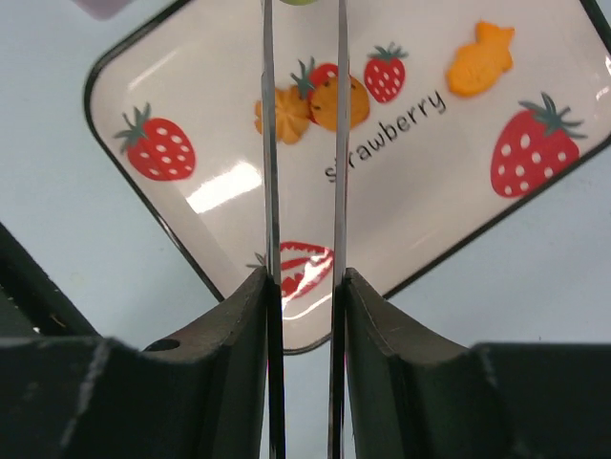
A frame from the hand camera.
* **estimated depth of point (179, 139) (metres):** 0.283
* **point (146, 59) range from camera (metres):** 0.272
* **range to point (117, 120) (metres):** 0.277
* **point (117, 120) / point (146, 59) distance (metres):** 0.050
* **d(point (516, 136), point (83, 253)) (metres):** 0.355
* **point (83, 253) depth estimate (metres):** 0.295
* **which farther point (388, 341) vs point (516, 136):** point (516, 136)
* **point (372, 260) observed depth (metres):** 0.300
